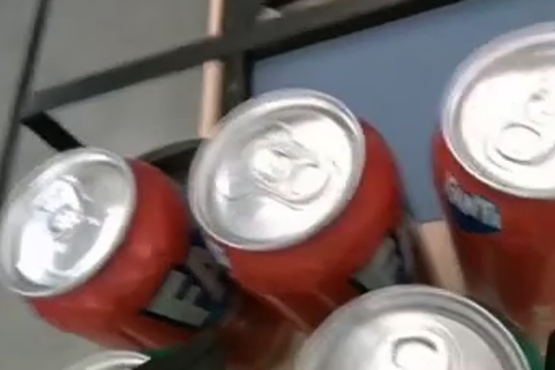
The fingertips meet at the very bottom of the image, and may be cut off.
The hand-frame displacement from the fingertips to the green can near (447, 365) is 13 mm right, 2 mm down and 1 mm back.
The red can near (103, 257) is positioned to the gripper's left.
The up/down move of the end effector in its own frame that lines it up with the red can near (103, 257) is 2 mm up.
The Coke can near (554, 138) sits 69 mm from the gripper's fingertips.
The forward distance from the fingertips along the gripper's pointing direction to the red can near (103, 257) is 55 mm.
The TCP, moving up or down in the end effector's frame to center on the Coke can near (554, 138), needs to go 40 mm up.
